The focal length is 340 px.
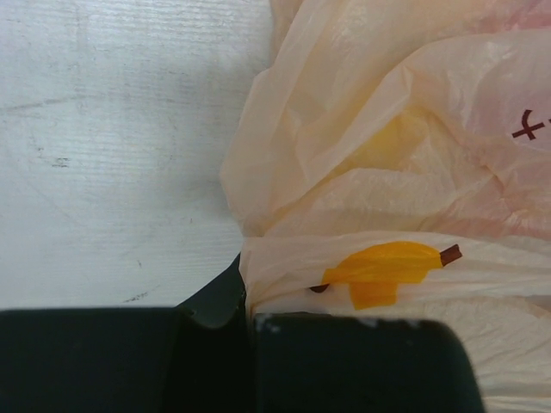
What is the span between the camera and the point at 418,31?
0.202m

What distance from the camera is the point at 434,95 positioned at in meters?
0.215

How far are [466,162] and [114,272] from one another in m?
0.254

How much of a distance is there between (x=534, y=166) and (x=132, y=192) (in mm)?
267

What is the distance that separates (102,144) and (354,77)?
15.6 cm

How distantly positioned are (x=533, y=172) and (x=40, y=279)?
34.1 cm

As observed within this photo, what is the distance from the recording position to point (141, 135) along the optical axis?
0.198 m

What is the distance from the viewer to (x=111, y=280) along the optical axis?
0.768 feet

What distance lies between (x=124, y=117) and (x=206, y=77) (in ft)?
0.171

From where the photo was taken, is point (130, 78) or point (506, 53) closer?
point (130, 78)

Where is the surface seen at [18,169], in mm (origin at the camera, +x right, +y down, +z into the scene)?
(-148, -24, 194)

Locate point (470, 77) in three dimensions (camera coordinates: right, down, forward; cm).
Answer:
(12.4, -8.4, 21.1)

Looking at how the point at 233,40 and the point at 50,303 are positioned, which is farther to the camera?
the point at 50,303

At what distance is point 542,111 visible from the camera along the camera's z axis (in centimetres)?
21.6

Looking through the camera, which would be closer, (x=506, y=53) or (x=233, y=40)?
(x=233, y=40)

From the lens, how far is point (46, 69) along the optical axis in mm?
176

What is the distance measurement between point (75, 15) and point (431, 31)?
199 mm

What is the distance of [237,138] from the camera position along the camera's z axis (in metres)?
0.208

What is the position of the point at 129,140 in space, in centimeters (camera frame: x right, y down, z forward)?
(-8.5, -4.1, 19.8)

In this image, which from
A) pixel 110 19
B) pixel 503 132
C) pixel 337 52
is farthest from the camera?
pixel 503 132

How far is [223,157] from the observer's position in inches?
8.36

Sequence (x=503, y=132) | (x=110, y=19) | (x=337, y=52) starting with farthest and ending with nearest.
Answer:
1. (x=503, y=132)
2. (x=337, y=52)
3. (x=110, y=19)

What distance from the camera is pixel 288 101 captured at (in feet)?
0.682
